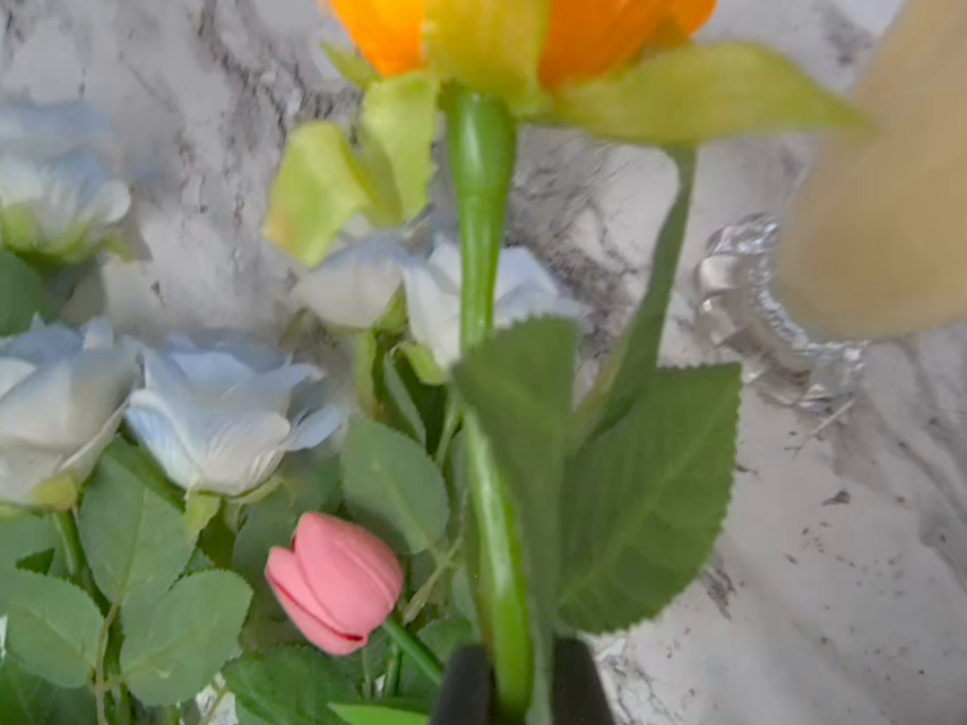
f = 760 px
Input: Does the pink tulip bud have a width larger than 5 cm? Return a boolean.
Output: false
